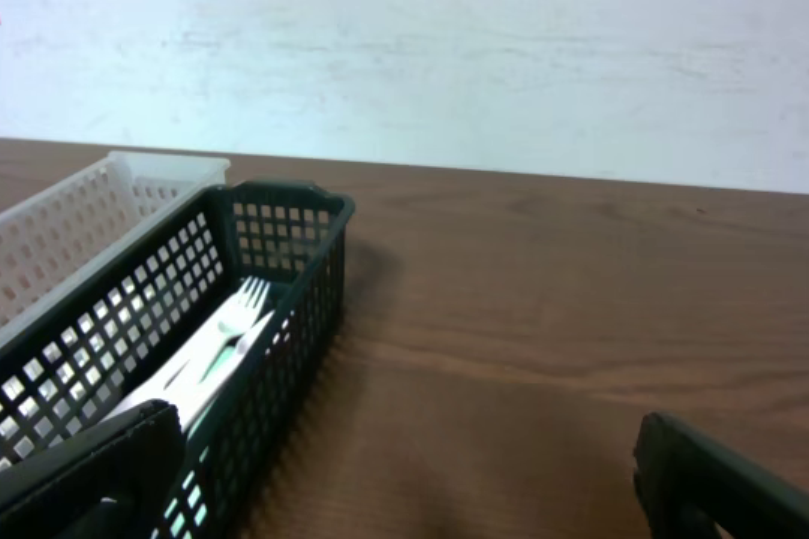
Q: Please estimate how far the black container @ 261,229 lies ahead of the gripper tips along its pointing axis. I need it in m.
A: 0.293 meters ahead.
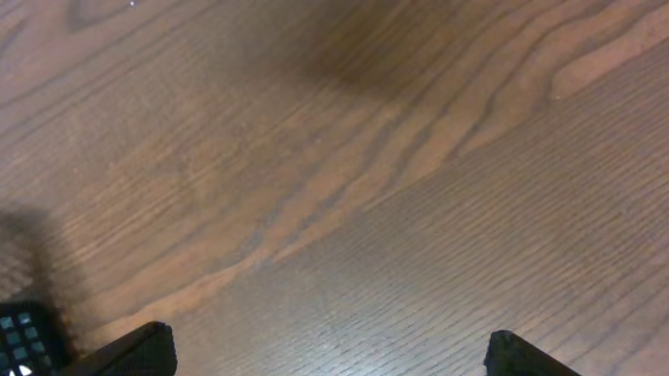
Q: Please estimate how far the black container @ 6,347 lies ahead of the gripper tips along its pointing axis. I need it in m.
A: 0.133 meters ahead.
